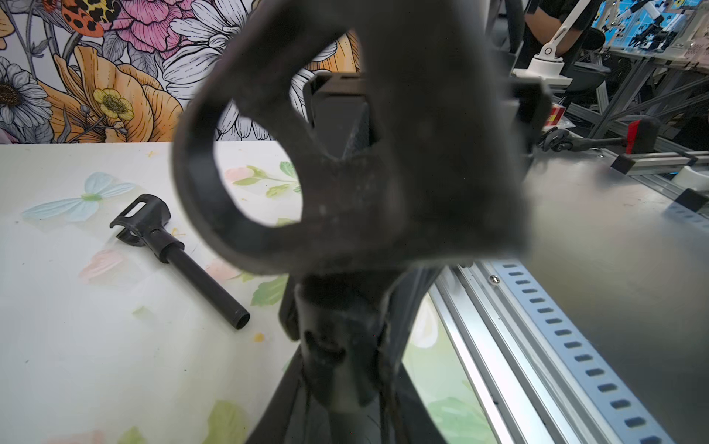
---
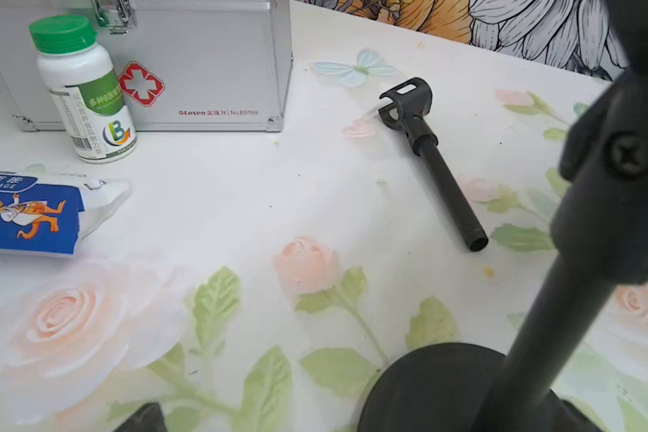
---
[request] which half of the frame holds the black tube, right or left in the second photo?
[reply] right
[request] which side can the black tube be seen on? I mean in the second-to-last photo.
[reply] left
